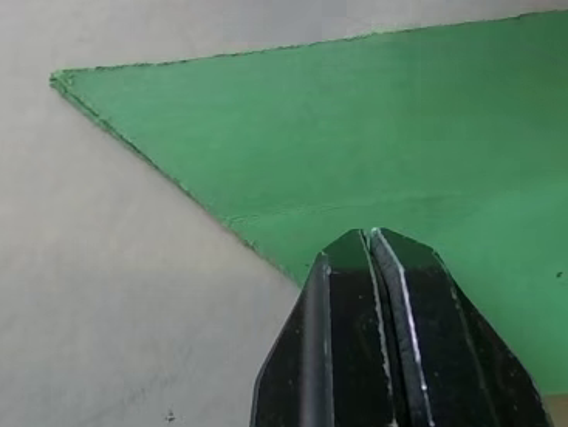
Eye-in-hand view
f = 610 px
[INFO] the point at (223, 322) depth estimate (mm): 104
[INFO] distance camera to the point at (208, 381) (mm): 100
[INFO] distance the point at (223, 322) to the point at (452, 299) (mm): 45
